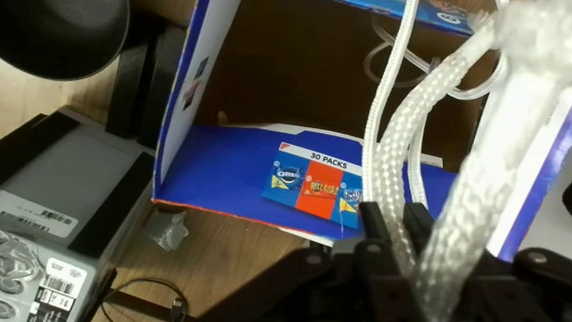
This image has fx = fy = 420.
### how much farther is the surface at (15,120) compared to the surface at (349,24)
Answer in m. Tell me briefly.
Close to 0.095 m.

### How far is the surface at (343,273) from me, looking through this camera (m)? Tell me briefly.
It's 0.120 m away.

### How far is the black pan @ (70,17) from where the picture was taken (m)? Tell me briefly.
Around 0.470 m.

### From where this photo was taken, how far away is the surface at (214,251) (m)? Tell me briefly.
0.630 m, roughly.

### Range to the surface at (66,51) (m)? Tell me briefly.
0.466 m.

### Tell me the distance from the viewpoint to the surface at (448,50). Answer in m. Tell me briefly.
The camera is 0.452 m from the surface at (448,50).

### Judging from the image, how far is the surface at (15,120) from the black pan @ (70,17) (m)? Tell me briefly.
Just about 0.165 m.

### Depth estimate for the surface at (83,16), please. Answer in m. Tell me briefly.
Roughly 0.468 m from the viewpoint.

